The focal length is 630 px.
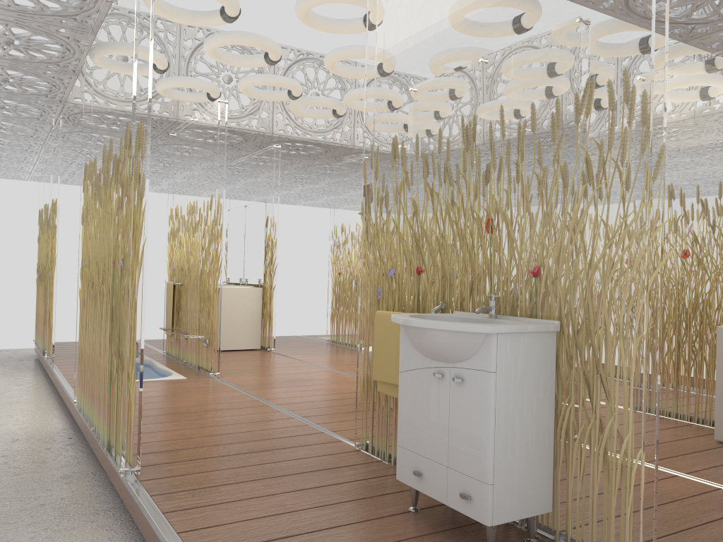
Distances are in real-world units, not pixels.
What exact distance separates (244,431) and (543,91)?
2.64m

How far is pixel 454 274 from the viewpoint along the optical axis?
2.84m

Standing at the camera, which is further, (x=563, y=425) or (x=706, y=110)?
(x=706, y=110)

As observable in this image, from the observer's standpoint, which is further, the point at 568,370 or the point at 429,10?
the point at 429,10

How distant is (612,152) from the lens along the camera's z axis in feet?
7.02

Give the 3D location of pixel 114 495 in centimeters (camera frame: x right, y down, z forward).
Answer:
(-125, 114, 318)

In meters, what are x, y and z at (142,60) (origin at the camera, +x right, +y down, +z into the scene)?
(-1.09, -1.05, 3.12)

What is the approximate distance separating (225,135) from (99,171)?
2243 millimetres

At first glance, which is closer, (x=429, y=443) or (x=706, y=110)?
(x=429, y=443)

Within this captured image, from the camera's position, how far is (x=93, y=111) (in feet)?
13.3

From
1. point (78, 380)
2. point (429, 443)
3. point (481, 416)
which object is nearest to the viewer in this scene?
point (481, 416)

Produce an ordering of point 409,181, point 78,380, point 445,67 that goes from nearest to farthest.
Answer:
point 445,67, point 409,181, point 78,380

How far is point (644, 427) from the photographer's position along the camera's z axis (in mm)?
2017

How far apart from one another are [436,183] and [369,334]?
96cm

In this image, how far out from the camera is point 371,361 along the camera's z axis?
342 cm

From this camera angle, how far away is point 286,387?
541cm

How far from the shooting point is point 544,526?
2.35 meters

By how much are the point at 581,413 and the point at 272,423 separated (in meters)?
2.37

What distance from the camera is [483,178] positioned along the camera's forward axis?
2.69 metres

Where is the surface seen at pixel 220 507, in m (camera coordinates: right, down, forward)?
(-0.59, 0.99, 2.61)

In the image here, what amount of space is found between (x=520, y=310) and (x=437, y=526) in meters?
0.91

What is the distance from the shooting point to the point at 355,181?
8.59 meters

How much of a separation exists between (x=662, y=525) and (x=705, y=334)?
225cm
